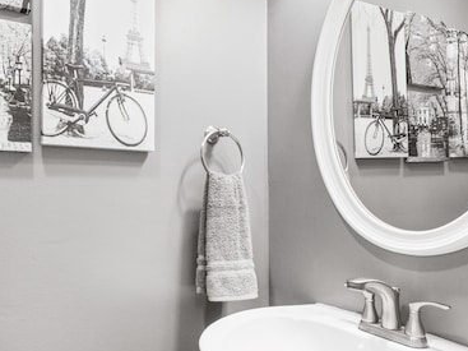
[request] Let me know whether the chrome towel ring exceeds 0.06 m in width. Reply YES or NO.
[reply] YES
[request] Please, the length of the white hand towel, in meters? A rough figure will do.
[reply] Roughly 0.3 m
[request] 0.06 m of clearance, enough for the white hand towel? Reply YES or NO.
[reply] NO
